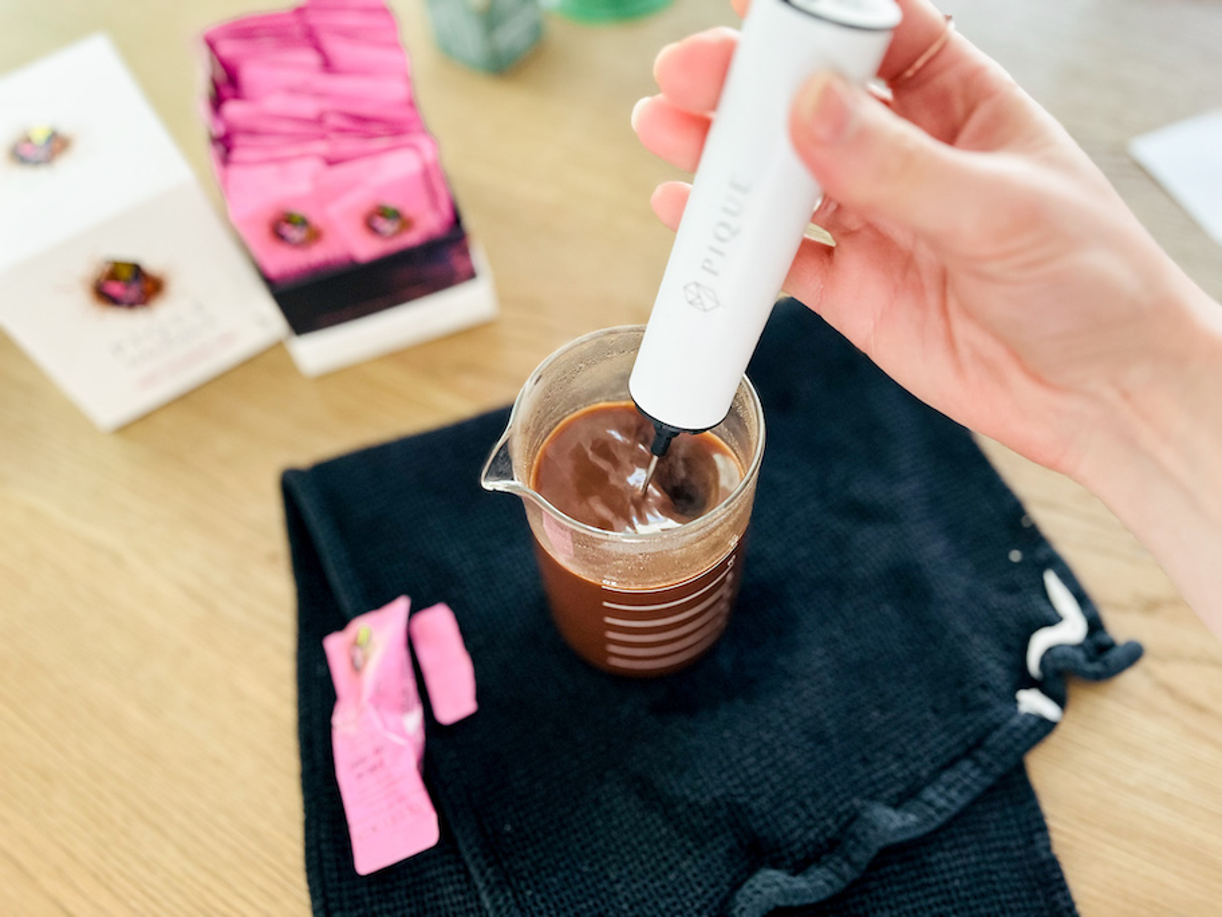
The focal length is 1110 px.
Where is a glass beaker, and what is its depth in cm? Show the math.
Pixel: (627, 570)
Edge pixels: (566, 345), (678, 669)
Size in the image = sqrt((678 - 566)^2 + (669 - 345)^2) = 343 px
Real size ≈ 11.3 cm
Distance from the camera = focal length * real size / size in the image = 1110 * 11.3 / 343 = 36.6 cm
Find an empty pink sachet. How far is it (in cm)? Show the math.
Pixel: (393, 724)
Edge pixels: (377, 869), (403, 595)
Size in the image = sqrt((403 - 377)^2 + (869 - 595)^2) = 275 px
Real size ≈ 9.7 cm
Distance from the camera = focal length * real size / size in the image = 1110 * 9.7 / 275 = 39.2 cm
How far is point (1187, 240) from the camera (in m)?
0.509
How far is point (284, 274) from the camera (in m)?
0.443
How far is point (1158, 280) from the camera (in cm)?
32.6
